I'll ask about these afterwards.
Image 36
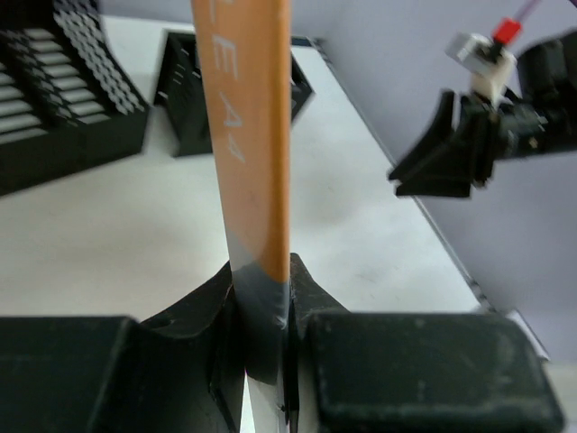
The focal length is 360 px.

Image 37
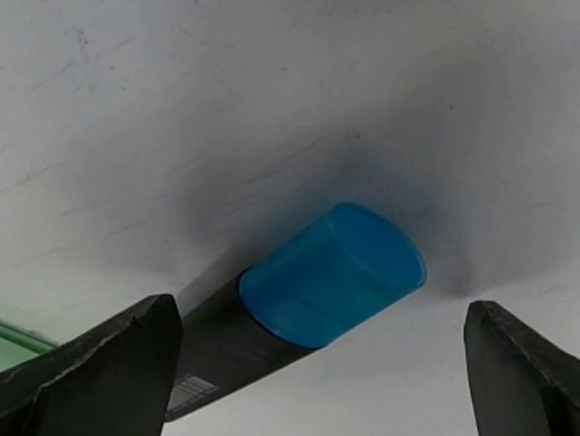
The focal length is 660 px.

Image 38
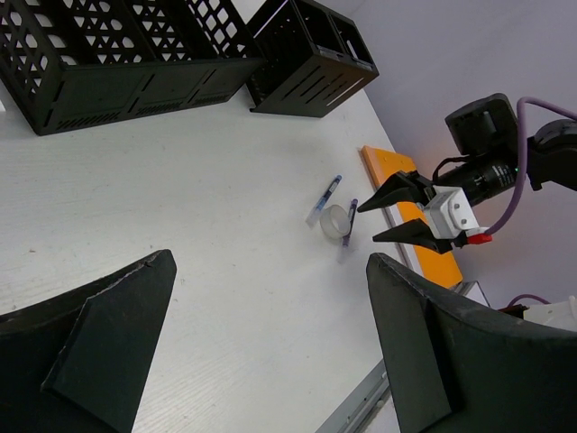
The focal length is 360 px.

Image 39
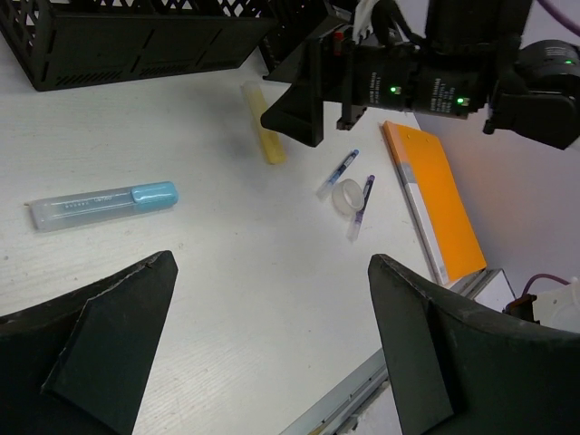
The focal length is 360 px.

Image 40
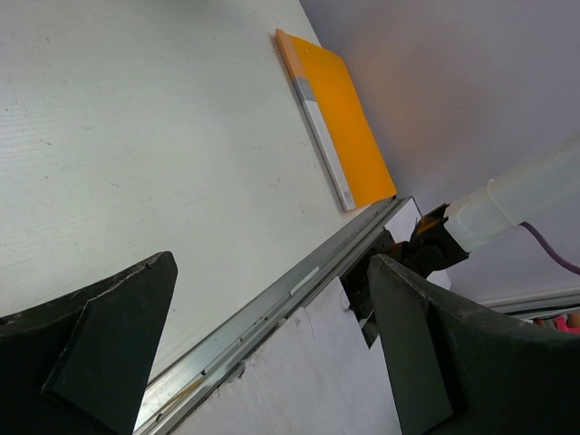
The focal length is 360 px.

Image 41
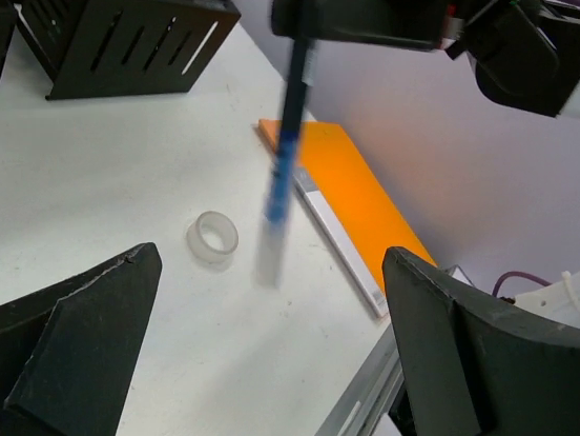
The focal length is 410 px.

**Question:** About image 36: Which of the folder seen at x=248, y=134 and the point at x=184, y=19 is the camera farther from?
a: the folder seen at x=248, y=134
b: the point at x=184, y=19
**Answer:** b

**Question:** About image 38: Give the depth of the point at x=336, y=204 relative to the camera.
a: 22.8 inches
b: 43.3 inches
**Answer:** a

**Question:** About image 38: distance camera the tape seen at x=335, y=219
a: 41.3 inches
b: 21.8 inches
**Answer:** b

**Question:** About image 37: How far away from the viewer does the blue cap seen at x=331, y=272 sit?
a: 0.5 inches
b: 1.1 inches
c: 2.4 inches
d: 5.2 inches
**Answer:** d

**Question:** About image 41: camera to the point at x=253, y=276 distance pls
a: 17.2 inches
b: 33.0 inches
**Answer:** a

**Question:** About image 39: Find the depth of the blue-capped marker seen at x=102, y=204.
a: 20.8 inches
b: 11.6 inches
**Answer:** b

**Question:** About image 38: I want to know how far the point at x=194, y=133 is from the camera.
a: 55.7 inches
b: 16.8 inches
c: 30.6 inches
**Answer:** b

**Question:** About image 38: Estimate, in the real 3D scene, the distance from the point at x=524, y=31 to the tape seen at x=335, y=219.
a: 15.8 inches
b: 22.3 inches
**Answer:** b

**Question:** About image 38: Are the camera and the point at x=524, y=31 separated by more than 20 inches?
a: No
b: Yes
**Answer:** b

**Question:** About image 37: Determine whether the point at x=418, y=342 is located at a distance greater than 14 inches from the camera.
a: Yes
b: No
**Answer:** b

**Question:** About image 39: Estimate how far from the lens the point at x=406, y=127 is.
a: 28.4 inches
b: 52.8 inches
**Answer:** a

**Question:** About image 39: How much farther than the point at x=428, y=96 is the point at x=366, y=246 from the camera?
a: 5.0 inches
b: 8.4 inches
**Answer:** b

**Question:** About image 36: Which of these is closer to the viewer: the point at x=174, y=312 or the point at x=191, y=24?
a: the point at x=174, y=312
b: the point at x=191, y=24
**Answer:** a

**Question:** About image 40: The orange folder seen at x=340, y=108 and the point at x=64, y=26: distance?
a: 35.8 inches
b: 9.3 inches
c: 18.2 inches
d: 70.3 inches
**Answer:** c

